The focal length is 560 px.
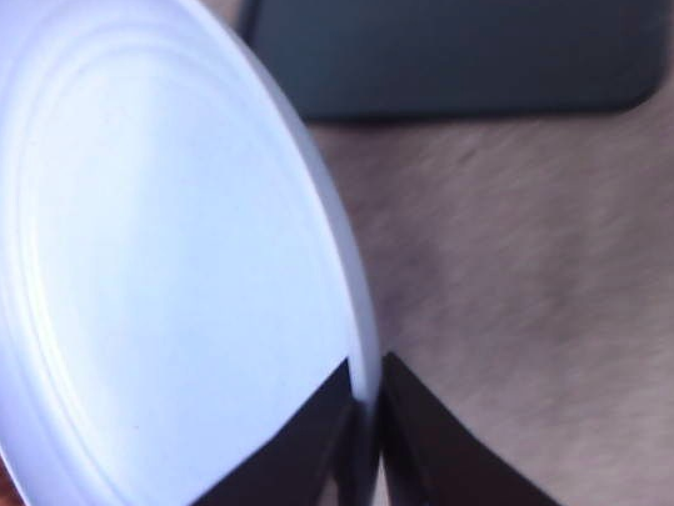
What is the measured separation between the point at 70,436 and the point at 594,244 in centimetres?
22.1

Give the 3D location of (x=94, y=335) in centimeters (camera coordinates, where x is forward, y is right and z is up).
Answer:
(21.3, -8.8, -3.0)

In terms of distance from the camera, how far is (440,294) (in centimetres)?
26.6

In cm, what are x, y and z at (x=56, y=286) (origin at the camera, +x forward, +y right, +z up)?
(22.0, -10.5, -1.2)

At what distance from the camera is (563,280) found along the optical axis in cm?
23.6

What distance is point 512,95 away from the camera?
262mm

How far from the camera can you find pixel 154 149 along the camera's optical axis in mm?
166

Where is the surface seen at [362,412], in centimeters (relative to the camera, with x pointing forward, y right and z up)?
(10.3, 0.5, -2.9)

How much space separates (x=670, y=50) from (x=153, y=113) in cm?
20.7

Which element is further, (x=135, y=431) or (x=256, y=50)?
(x=256, y=50)

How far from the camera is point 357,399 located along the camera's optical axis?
4.03 inches

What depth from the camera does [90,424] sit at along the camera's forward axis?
0.219 metres

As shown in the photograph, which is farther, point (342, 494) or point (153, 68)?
point (153, 68)

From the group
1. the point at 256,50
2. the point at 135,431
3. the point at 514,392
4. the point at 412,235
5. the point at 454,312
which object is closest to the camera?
the point at 135,431

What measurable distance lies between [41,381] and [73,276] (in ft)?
0.155

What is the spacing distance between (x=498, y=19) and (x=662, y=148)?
0.343 feet

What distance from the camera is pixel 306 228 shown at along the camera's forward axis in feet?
0.425

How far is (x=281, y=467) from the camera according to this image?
78 mm

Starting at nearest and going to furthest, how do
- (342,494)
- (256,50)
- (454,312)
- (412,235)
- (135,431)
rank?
(342,494)
(135,431)
(454,312)
(412,235)
(256,50)

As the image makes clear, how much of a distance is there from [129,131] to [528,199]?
0.557ft

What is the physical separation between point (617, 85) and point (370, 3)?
155mm

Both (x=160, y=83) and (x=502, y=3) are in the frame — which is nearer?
(x=160, y=83)

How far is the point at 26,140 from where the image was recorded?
0.202 meters
